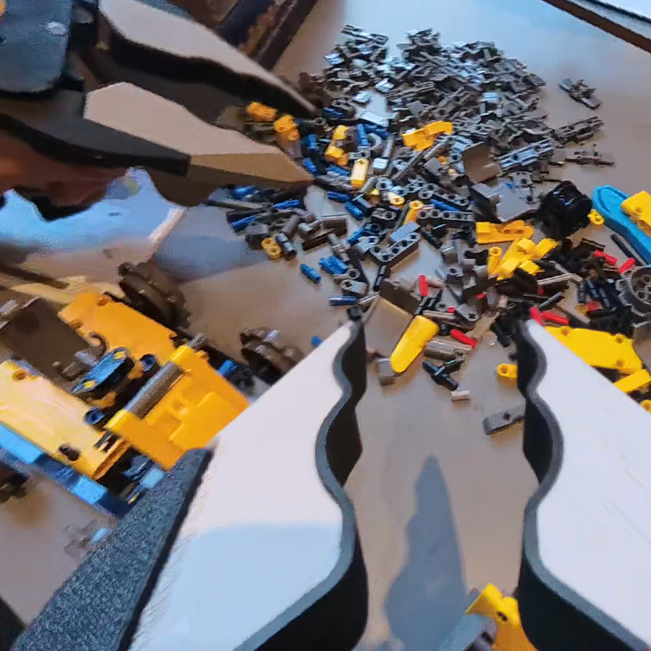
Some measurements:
Q: Estimate the distance between the camera and the spot at pixel (x=616, y=462).
A: 8.0cm.
Q: How far does the spot at pixel (x=197, y=547) lie from the point of view of this shot?
A: About 7.7cm.
Q: depth of the spot at pixel (x=303, y=305)
A: The depth is 33.6cm.
